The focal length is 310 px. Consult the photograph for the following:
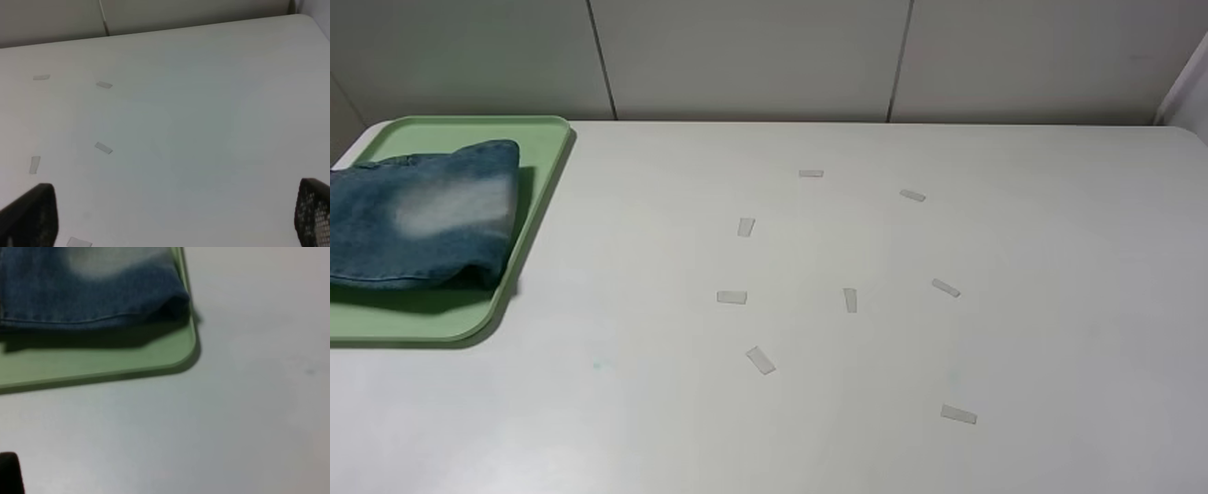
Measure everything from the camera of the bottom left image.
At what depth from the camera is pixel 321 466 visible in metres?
0.29

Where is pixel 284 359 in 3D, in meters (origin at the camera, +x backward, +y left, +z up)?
(-0.340, -0.130, 0.012)

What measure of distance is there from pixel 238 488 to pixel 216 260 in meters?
0.28

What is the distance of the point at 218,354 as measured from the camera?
1.146 ft

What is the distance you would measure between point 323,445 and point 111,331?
256 millimetres

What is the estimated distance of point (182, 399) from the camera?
1.086 ft

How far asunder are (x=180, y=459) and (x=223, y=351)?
13.0 centimetres

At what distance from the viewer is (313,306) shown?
36.5cm

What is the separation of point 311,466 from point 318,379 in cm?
9.0

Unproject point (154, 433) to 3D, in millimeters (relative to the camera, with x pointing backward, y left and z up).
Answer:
(-318, 11, -65)

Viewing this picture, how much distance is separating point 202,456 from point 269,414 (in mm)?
81

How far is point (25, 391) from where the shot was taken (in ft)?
1.14

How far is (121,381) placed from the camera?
0.34 meters

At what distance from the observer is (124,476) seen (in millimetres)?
301

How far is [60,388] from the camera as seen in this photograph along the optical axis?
1.136 feet

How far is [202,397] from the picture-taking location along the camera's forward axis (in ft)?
1.08

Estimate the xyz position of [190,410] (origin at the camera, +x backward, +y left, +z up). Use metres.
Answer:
(-0.325, -0.027, -0.042)

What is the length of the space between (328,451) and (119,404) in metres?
0.21
